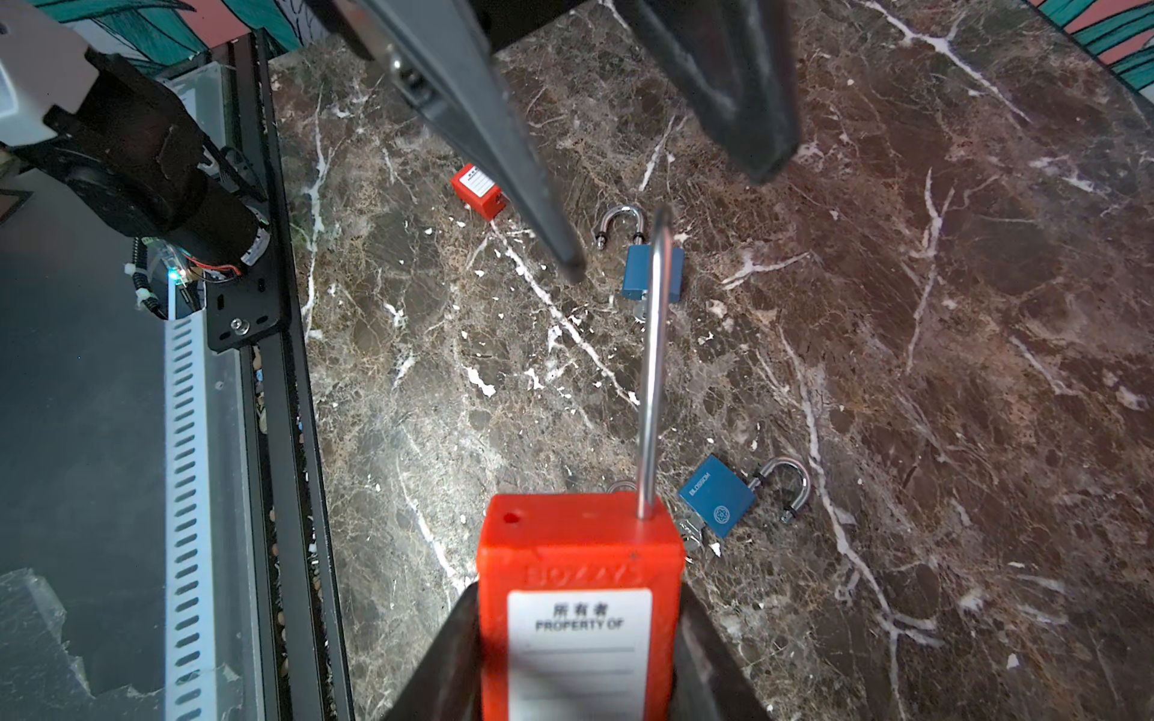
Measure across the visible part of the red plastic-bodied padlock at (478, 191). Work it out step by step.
Physical size ≈ 4.9 cm
Edges: (459, 171), (499, 212)
Size in the image = sqrt((499 - 459)^2 + (212 - 171)^2) = 57 px
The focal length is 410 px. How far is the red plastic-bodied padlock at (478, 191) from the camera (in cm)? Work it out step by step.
Distance from the camera = focal length * physical size / size in the image = 410 * 4.9 / 57 = 35.2 cm
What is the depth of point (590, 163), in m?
0.38
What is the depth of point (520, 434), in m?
0.30
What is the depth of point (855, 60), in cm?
37.1
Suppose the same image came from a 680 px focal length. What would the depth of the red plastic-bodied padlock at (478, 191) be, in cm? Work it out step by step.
Distance from the camera = focal length * physical size / size in the image = 680 * 4.9 / 57 = 58.5 cm
